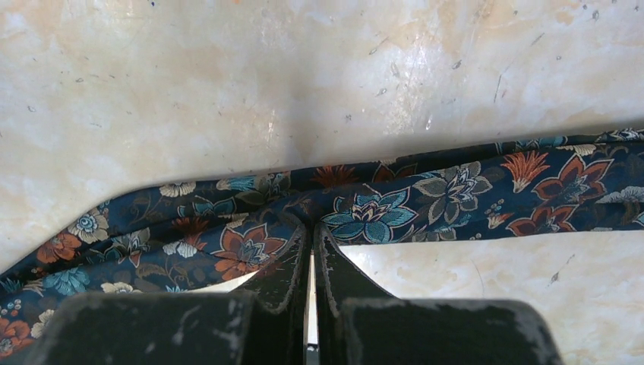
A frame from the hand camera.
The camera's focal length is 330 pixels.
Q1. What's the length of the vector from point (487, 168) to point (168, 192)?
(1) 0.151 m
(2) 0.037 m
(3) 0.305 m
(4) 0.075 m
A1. (1) 0.151 m

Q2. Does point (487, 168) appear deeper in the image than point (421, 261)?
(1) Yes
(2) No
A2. (2) No

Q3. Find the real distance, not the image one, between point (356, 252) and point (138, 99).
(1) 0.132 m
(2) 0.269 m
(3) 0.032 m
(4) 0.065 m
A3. (1) 0.132 m

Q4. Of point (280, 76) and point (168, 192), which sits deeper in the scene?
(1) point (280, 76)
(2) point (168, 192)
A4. (2) point (168, 192)

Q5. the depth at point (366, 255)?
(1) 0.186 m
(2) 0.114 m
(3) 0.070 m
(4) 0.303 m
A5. (1) 0.186 m

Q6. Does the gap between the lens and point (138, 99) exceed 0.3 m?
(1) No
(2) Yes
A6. (1) No

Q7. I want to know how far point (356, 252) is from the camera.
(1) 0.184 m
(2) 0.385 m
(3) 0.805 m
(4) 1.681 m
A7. (1) 0.184 m

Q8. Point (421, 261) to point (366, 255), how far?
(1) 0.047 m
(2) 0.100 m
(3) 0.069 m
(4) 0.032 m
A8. (4) 0.032 m

